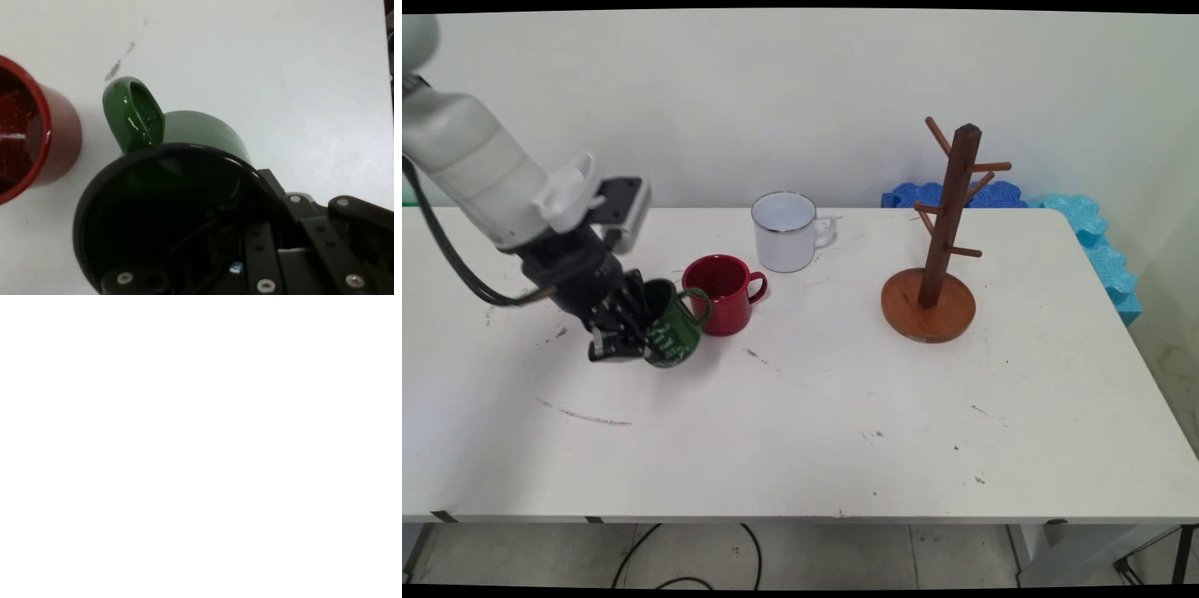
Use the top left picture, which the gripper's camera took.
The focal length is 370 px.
Relative to the camera, the surface at (153,65) sits at a depth of 32 cm.
Looking through the camera, the red mug at (34,129) is about 31 cm away.
The surface at (182,23) and the red mug at (34,129) sit about 15 cm from each other.
Measured point to point, the surface at (6,261) and the surface at (153,65) are 20 cm apart.
Taking depth into account, the surface at (283,19) and the surface at (211,68) are 8 cm apart.
From the viewpoint of this photo, the surface at (283,19) is 32 cm away.
Taking depth into account, the surface at (52,182) and the surface at (340,132) are 25 cm apart.
The distance between the lens and the surface at (6,261) is 31 cm.
